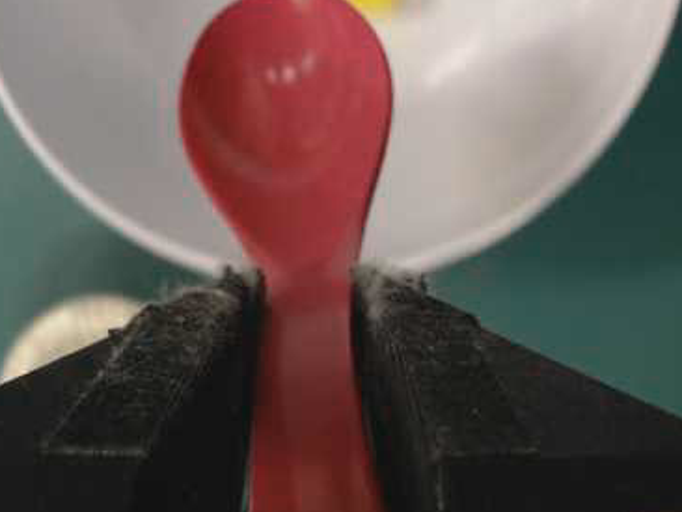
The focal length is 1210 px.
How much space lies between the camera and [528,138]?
26.4 cm

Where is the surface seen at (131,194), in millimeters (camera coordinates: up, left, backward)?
(14, 46, -267)

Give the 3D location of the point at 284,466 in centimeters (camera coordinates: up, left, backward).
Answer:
(-2.1, 0.6, -12.0)

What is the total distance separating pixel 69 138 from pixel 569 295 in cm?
13.1

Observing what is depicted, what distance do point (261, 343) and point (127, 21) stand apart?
0.173 metres

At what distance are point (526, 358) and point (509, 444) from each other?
2.2 centimetres

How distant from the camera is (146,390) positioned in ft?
0.344

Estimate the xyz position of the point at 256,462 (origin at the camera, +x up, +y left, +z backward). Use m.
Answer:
(-0.021, 0.009, -0.123)

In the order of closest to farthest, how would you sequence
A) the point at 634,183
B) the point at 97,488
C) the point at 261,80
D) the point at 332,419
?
1. the point at 97,488
2. the point at 332,419
3. the point at 261,80
4. the point at 634,183

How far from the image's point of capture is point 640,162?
305 millimetres

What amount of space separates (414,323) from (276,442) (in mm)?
18

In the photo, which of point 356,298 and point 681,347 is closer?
point 356,298

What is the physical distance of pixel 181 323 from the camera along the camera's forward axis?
0.125 m

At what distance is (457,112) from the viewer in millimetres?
286

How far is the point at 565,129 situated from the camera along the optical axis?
25.5 cm

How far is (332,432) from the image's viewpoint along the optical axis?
12.1 centimetres

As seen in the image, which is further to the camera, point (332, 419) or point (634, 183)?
point (634, 183)

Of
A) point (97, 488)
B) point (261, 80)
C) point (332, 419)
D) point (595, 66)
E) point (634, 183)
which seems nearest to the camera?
point (97, 488)

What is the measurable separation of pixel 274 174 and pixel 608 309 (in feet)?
0.551

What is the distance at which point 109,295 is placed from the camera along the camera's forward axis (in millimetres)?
332

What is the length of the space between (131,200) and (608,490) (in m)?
0.197

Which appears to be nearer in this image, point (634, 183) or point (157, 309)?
point (157, 309)

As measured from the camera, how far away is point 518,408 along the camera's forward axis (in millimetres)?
97
